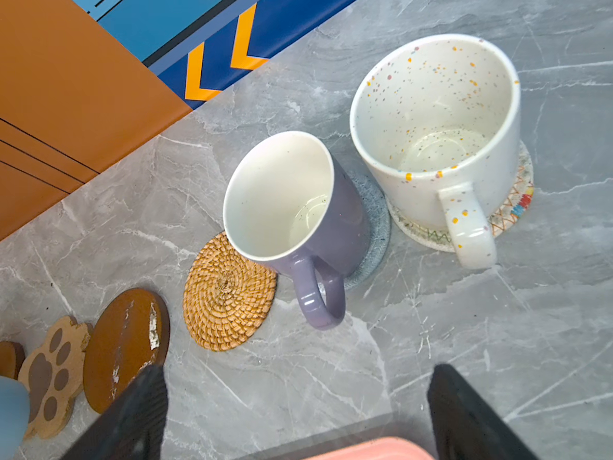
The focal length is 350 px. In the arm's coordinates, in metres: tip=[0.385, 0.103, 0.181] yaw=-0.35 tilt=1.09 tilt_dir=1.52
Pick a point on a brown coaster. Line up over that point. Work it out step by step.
Brown coaster: at (229, 290)
Going straight down, the gripper lands at: (429, 395)
Error right in the image ~ -0.164 m
Error up in the image ~ 0.083 m
Image right, in the arm's axes = (cos(yaw), sin(yaw)) = (cos(-0.35), sin(-0.35)) = (0.939, -0.343)
Image up, in the arm's axes = (-sin(yaw), cos(yaw)) = (0.343, 0.939)
Move = error right * image right + error up * image up = -0.164 * (0.939, -0.343) + 0.083 * (0.343, 0.939) = (-0.126, 0.134) m
Goal = tip + move = (0.385, 0.103) + (-0.126, 0.134) = (0.259, 0.237) m
Distance to move = sqrt((-0.126)**2 + 0.134**2) = 0.184 m
Lined up to begin with (within 0.02 m)? 0.184 >= 0.02, so no
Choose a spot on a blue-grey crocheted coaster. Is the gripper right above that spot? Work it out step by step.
Blue-grey crocheted coaster: at (372, 262)
Going straight down, the gripper lands at: (429, 395)
Error right in the image ~ -0.025 m
Error up in the image ~ 0.084 m
Image right, in the arm's axes = (cos(yaw), sin(yaw)) = (cos(-0.35), sin(-0.35)) = (0.939, -0.343)
Image up, in the arm's axes = (-sin(yaw), cos(yaw)) = (0.343, 0.939)
Move = error right * image right + error up * image up = -0.025 * (0.939, -0.343) + 0.084 * (0.343, 0.939) = (0.005, 0.087) m
Goal = tip + move = (0.385, 0.103) + (0.005, 0.087) = (0.390, 0.190) m
Distance to move = sqrt(0.005**2 + 0.087**2) = 0.087 m
Lined up (within 0.02 m)? 0.087 >= 0.02, so no
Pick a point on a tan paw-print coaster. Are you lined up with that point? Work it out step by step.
Tan paw-print coaster: at (52, 366)
Going straight down, the gripper lands at: (429, 395)
Error right in the image ~ -0.406 m
Error up in the image ~ 0.034 m
Image right, in the arm's axes = (cos(yaw), sin(yaw)) = (cos(-0.35), sin(-0.35)) = (0.939, -0.343)
Image up, in the arm's axes = (-sin(yaw), cos(yaw)) = (0.343, 0.939)
Move = error right * image right + error up * image up = -0.406 * (0.939, -0.343) + 0.034 * (0.343, 0.939) = (-0.370, 0.171) m
Goal = tip + move = (0.385, 0.103) + (-0.370, 0.171) = (0.015, 0.274) m
Distance to move = sqrt((-0.370)**2 + 0.171**2) = 0.408 m
Lined up (within 0.02 m)? 0.408 >= 0.02, so no
